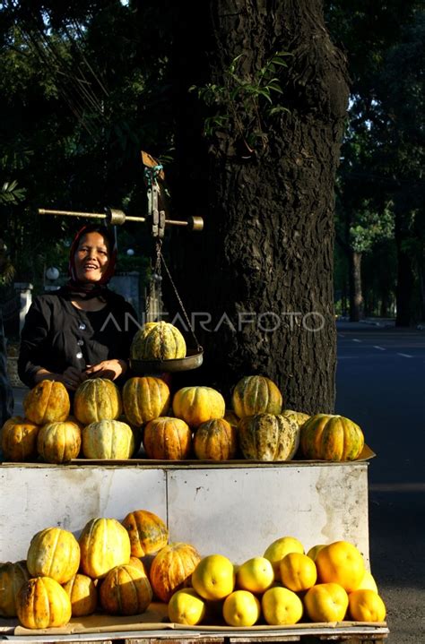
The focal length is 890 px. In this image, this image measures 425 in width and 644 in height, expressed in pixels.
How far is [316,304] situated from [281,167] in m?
0.76

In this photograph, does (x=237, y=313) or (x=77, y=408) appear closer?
(x=77, y=408)

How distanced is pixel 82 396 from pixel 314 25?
242 centimetres

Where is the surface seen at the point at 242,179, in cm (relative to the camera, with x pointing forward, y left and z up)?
(470, -16, 76)

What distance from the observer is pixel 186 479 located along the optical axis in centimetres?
366

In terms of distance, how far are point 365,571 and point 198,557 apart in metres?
0.68

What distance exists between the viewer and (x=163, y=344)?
4031 mm

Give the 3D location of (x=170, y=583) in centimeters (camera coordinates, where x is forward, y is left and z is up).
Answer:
(355, 17, -105)

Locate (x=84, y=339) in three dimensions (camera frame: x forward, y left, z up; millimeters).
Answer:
(4711, 679, -95)

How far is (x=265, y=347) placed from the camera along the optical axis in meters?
4.73

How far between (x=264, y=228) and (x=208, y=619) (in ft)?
6.84

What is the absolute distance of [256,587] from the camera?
348 centimetres

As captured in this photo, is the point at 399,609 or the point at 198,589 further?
the point at 399,609

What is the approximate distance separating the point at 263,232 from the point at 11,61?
35.9 ft

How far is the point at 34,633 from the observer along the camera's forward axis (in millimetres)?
3238

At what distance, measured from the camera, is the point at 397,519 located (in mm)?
6988

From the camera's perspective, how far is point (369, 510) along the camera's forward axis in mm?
7266

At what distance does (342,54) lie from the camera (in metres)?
4.87

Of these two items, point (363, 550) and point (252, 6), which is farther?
point (252, 6)

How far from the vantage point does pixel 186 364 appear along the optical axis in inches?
159

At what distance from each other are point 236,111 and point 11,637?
9.19 feet
